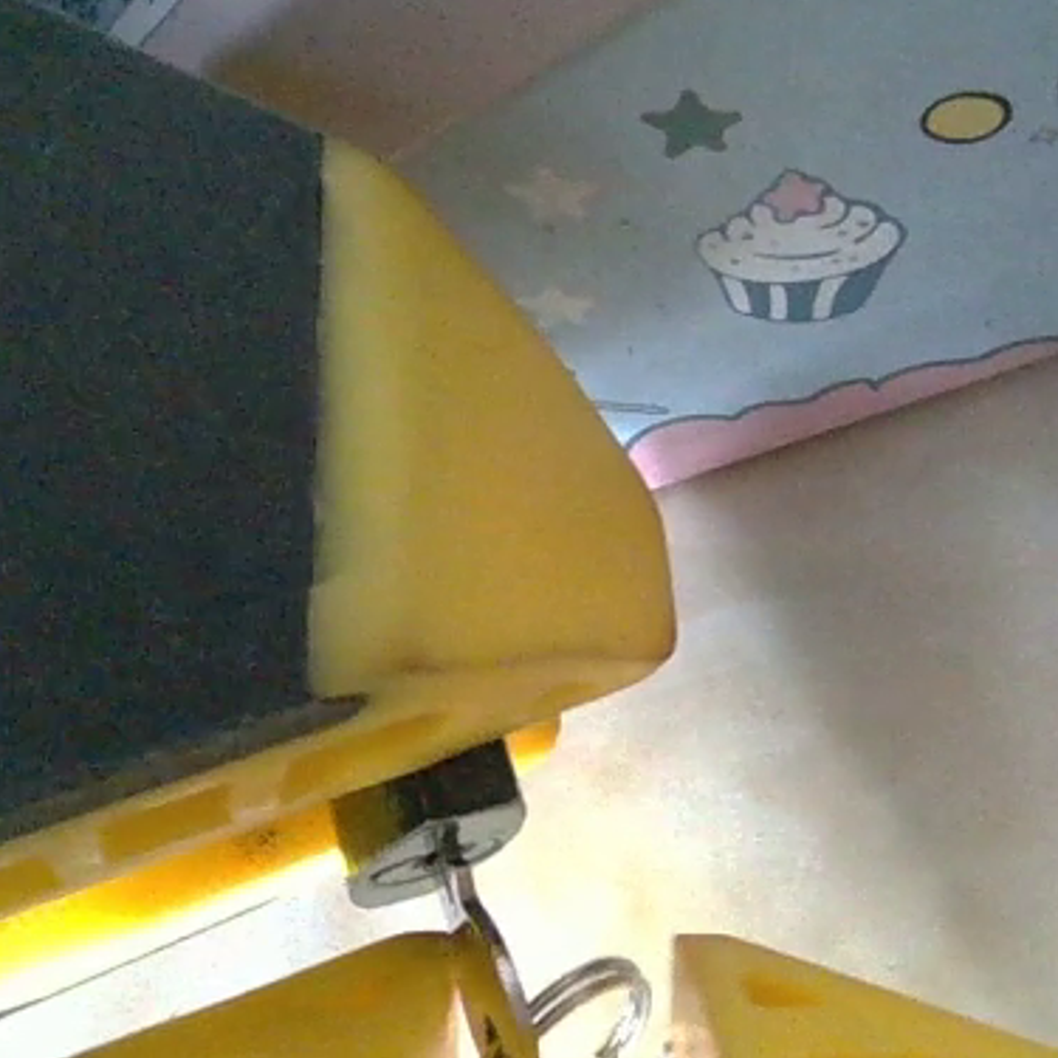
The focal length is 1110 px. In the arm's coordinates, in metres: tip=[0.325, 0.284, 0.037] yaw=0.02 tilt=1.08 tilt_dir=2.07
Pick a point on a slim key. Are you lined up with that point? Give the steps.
Slim key: at (483, 969)
Going straight down, the gripper lands at: (569, 992)
Gap right in the image ≈ -0.001 m
Gap up in the image ≈ 0.002 m
Image right, in the arm's axes = (cos(yaw), sin(yaw)) = (cos(0.02), sin(0.02)) = (1.000, 0.020)
Image up, in the arm's axes = (-sin(yaw), cos(yaw)) = (-0.020, 1.000)
Move = gap right × image right + gap up × image up = -0.001 × (1.000, 0.020) + 0.002 × (-0.020, 1.000) = (-0.001, 0.002) m
Goal = tip + move = (0.325, 0.284) + (-0.001, 0.002) = (0.324, 0.286) m
Distance to move = √((-0.001)² + 0.002²) = 0.002 m
Lined up (within 0.02 m)? 0.002 < 0.02, so yes
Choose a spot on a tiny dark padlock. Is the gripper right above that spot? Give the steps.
Tiny dark padlock: at (427, 819)
Going straight down, the gripper lands at: (569, 992)
Gap right in the image ≈ 0.005 m (measured in the arm's xy plane; from this camera angle, the point appears left of the landing spot)
Gap up in the image ≈ 0.010 m
Image right, in the arm's axes = (cos(yaw), sin(yaw)) = (cos(0.02), sin(0.02)) = (1.000, 0.020)
Image up, in the arm's axes = (-sin(yaw), cos(yaw)) = (-0.020, 1.000)
Move = gap right × image right + gap up × image up = 0.005 × (1.000, 0.020) + 0.010 × (-0.020, 1.000) = (0.005, 0.010) m
Goal = tip + move = (0.325, 0.284) + (0.005, 0.010) = (0.330, 0.294) m
Distance to move = √(0.005² + 0.010²) = 0.011 m
Lined up (within 0.02 m)? 0.011 < 0.02, so yes
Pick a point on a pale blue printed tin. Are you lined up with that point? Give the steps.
Pale blue printed tin: at (929, 167)
Going straight down, the gripper lands at: (569, 992)
Gap right in the image ≈ 0.045 m
Gap up in the image ≈ 0.056 m
Image right, in the arm's axes = (cos(yaw), sin(yaw)) = (cos(0.02), sin(0.02)) = (1.000, 0.020)
Image up, in the arm's axes = (-sin(yaw), cos(yaw)) = (-0.020, 1.000)
Move = gap right × image right + gap up × image up = 0.045 × (1.000, 0.020) + 0.056 × (-0.020, 1.000) = (0.044, 0.057) m
Goal = tip + move = (0.325, 0.284) + (0.044, 0.057) = (0.369, 0.341) m
Distance to move = √(0.044² + 0.057²) = 0.072 m
Lined up (within 0.02 m)? 0.072 ≥ 0.02, so no
